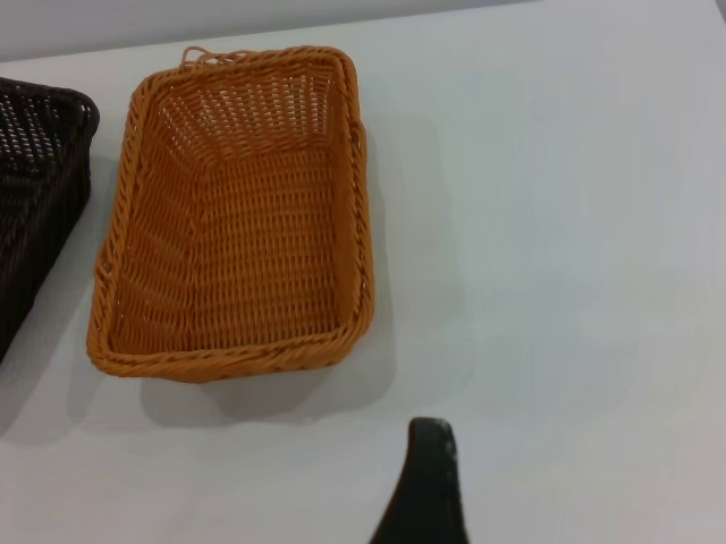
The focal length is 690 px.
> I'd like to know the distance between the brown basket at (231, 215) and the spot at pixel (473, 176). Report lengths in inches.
approximately 8.1 in
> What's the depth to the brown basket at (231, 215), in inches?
approximately 22.7 in
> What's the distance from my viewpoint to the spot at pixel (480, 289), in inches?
approximately 20.6 in
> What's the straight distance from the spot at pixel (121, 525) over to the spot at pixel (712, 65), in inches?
approximately 23.8 in
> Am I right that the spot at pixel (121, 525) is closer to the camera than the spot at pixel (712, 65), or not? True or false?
true
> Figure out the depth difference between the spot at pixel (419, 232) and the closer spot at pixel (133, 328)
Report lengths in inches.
approximately 3.1 in
